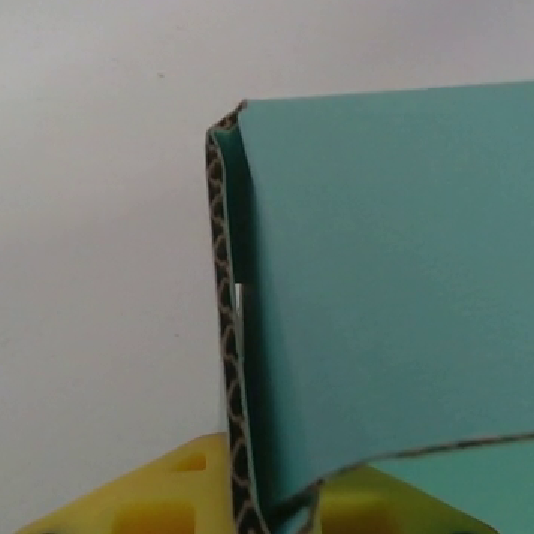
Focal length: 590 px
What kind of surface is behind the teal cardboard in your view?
A plain whitish surface
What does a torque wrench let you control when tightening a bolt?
How much torque is applied
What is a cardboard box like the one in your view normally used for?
Storing or packing things
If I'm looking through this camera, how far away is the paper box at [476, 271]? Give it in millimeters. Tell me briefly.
Relative to the camera, the paper box at [476, 271] sits at a depth of 73 mm.
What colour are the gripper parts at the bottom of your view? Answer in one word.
Yellow
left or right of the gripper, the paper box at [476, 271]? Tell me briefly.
With the gripper as reference, the paper box at [476, 271] sits to the right.
